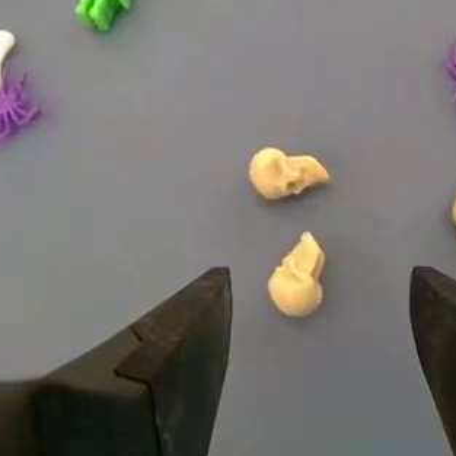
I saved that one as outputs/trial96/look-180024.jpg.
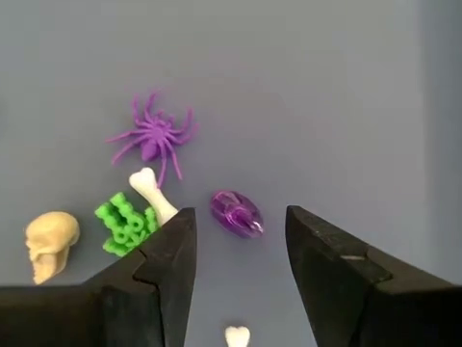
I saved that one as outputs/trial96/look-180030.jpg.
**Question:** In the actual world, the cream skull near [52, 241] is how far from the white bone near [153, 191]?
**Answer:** About 3.8 cm

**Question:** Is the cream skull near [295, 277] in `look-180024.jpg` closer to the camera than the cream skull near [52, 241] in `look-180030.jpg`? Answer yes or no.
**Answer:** No

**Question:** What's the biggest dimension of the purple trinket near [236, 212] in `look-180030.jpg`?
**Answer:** About 2.4 cm

